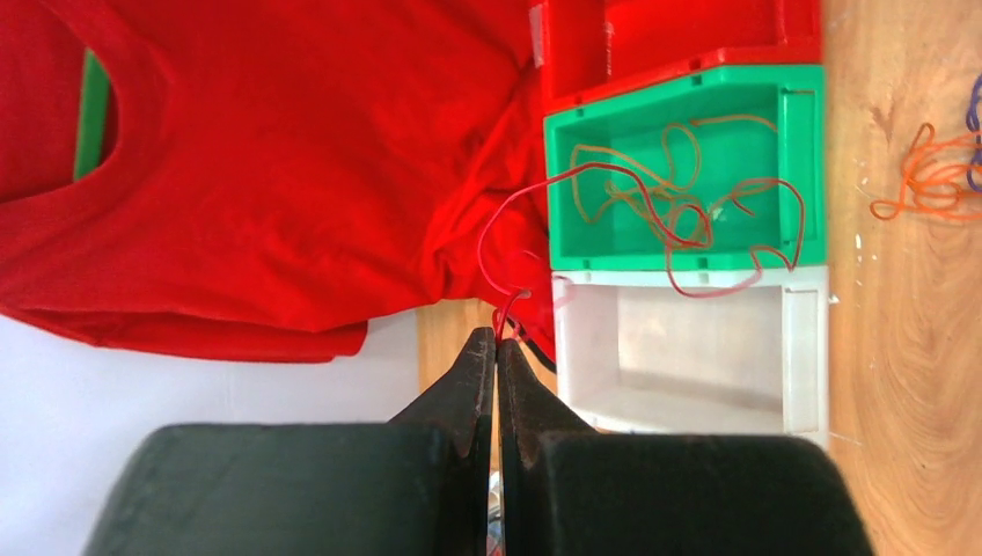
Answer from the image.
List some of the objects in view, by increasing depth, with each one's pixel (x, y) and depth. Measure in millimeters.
1. orange string: [926, 188], 292 mm
2. green plastic bin: [791, 97], 299 mm
3. green plastic bin: [96, 85], 306 mm
4. red plastic bin: [594, 50], 416 mm
5. red t-shirt: [280, 177], 418 mm
6. white plastic bin: [635, 353], 441 mm

